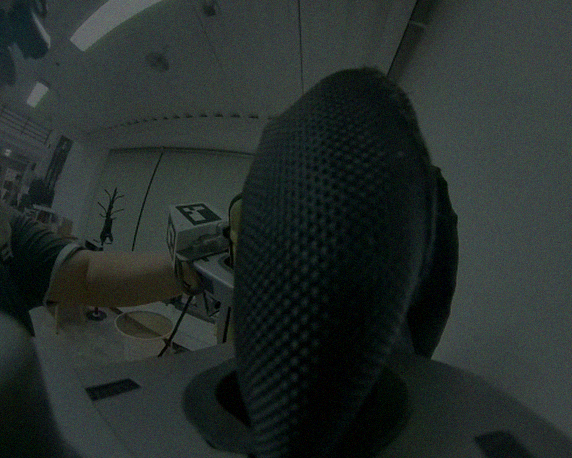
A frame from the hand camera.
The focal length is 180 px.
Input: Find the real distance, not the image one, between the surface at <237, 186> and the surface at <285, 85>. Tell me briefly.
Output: My estimate is 1.27 m.
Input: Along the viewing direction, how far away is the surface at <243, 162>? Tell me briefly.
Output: Close to 2.20 m.
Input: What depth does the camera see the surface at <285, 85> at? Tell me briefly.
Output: Approximately 1.72 m.
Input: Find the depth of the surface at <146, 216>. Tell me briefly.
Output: Estimated at 2.34 m.
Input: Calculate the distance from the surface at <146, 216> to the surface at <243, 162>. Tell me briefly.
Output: About 1.68 m apart.
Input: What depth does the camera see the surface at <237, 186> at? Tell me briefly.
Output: Its depth is about 2.12 m.
